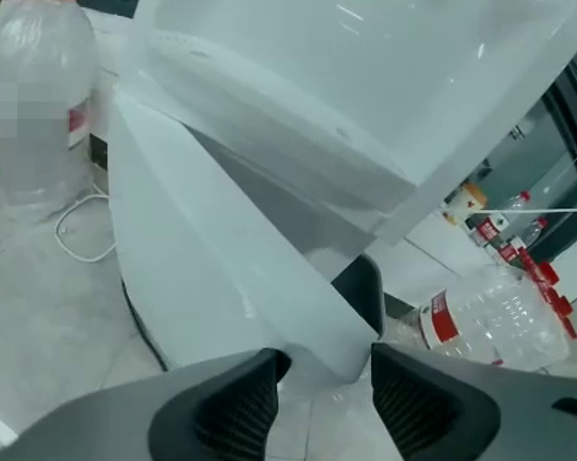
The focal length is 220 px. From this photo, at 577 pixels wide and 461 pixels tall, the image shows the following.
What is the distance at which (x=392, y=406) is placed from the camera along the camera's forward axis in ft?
0.22

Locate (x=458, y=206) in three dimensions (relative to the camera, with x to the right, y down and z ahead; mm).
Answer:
(451, -71, 480)

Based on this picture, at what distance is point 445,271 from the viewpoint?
1.700 ft

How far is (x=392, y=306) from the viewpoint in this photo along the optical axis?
612 millimetres

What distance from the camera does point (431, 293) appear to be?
0.57m

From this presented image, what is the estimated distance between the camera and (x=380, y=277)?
1.612ft

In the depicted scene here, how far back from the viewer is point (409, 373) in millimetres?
57

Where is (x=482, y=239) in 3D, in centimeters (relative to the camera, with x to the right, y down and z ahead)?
(57.5, 2.1, 50.5)

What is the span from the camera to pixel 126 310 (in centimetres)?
38.1

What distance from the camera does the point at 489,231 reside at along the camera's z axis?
48.8cm

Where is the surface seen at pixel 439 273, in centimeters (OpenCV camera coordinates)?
(42.8, 12.0, 52.4)

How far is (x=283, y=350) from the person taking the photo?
0.10 meters
